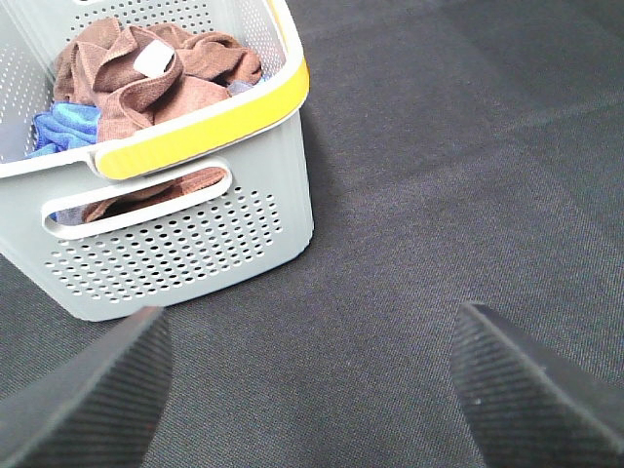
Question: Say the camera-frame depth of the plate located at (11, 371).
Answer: I can't spot any plate.

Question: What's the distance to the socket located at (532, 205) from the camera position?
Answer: I'd need a view that shows the socket, and this one doesn't.

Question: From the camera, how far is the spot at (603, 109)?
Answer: approximately 523 mm

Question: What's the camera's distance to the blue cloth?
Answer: approximately 474 mm

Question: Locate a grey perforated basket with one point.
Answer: (196, 253)

